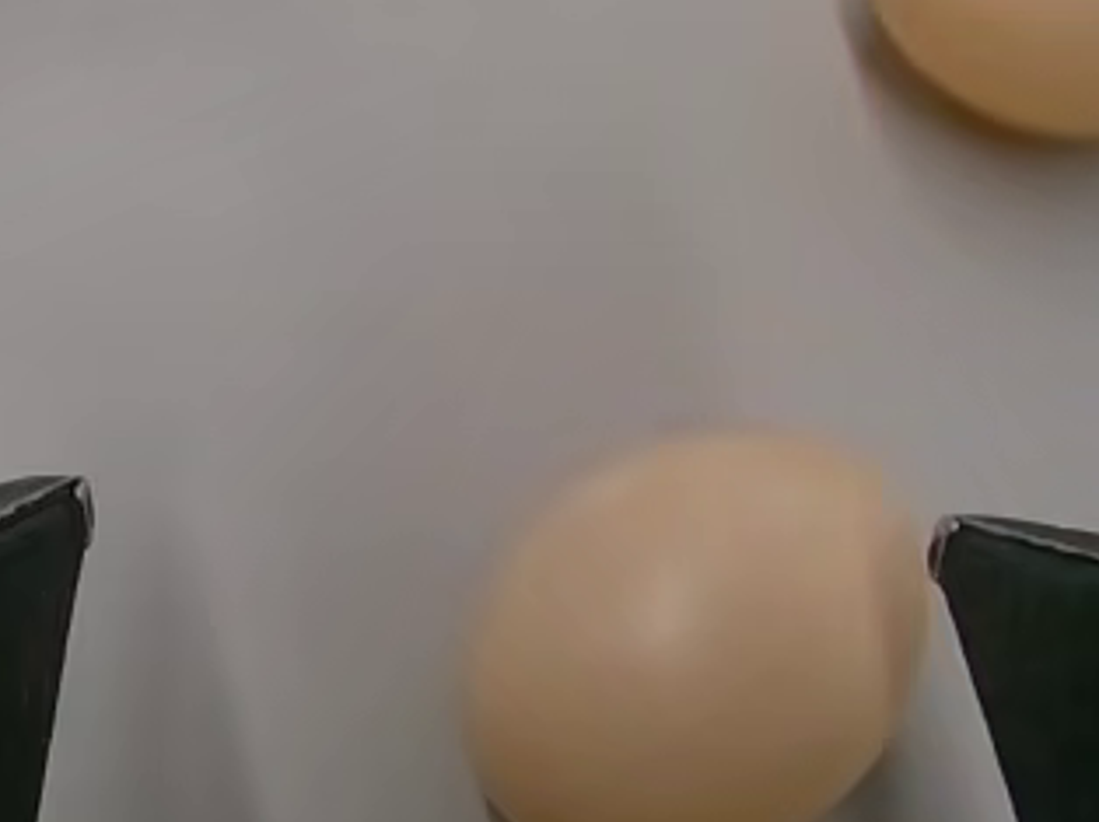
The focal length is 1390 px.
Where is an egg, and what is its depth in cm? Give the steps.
Pixel: (694, 648)
Opposite edges: (470, 659), (915, 659)
Size in pixels = 915 - 470 = 445 px
Actual size: about 3.7 cm
Distance = focal length * actual size / size in pixels = 1390 * 3.7 / 445 = 11.6 cm
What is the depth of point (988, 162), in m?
0.15
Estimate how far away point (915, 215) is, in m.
0.15
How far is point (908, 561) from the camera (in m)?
0.12
